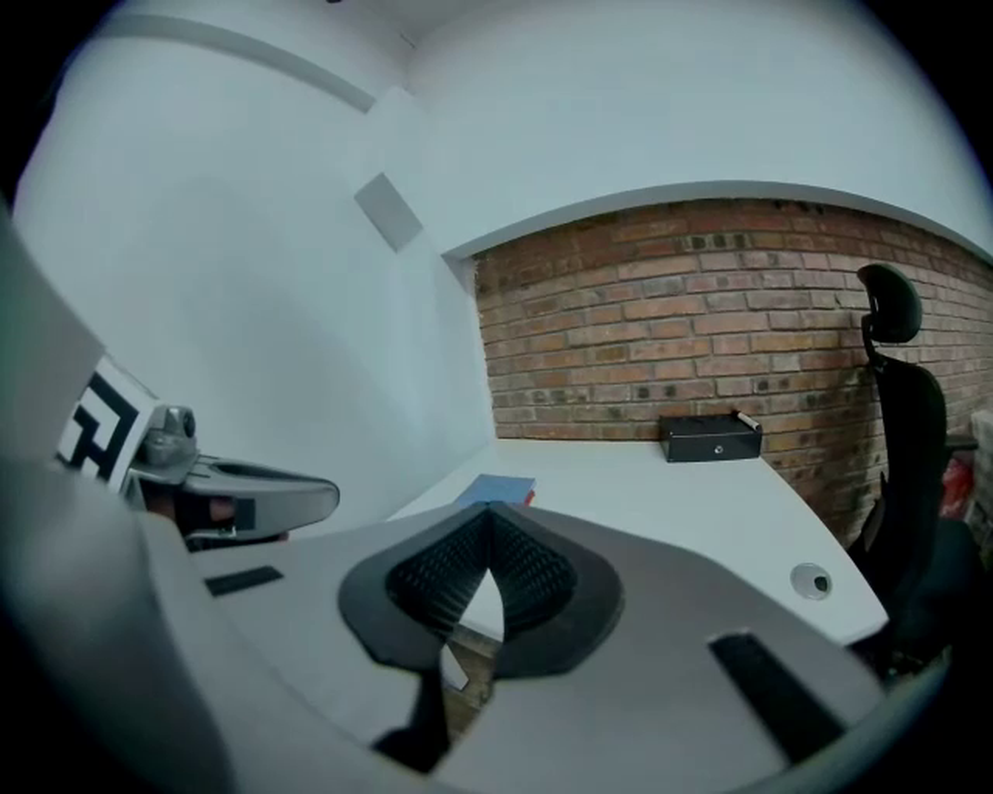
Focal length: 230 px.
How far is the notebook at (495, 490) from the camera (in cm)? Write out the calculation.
Physical size ≈ 16.2 cm
Edge pixels: (462, 491), (534, 489)
Size in the image = √((534 − 462)² + (491 − 489)²) = 72 px
Distance = focal length × physical size ÷ size in the image = 230 × 16.2 ÷ 72 = 51.8 cm
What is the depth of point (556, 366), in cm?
73.3
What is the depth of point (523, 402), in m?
0.805
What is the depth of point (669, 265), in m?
0.527
